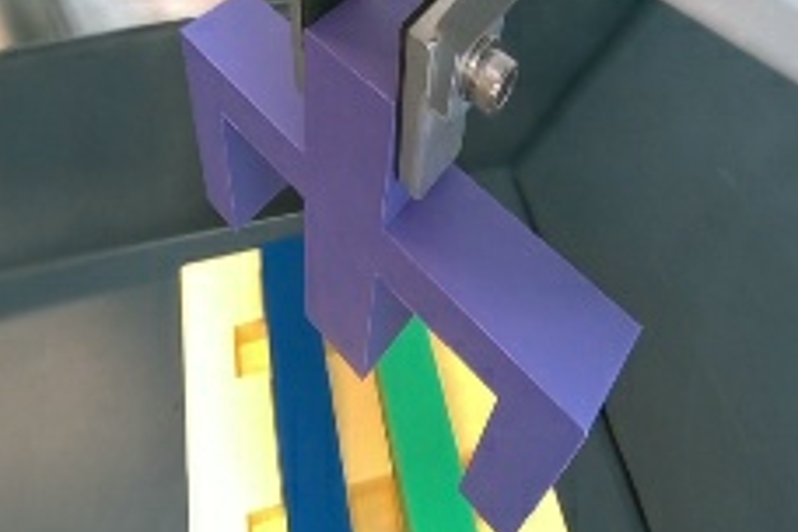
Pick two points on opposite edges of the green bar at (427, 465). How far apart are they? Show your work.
True span ≈ 3.8 cm
Endpoints: (396, 473), (457, 458)
Apparent span = √((457 - 396)² + (473 - 458)²) = 63 px
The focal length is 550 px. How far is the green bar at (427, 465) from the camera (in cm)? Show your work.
Depth = focal length · true span / apparent span = 550 · 3.8 / 63 = 33.2 cm
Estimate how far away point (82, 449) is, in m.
0.41
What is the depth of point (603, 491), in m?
0.40
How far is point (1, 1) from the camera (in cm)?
43.8
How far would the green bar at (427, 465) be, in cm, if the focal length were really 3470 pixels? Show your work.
Depth = focal length · true span / apparent span = 3470 · 3.8 / 63 = 209.3 cm
